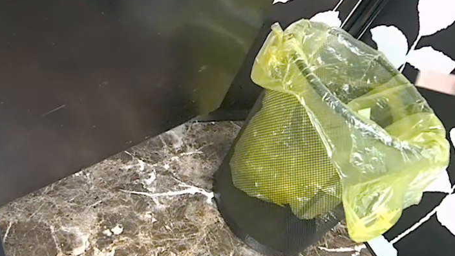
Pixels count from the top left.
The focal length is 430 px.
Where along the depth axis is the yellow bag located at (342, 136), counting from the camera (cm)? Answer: 49.8cm
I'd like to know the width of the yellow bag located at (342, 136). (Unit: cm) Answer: 23.3cm
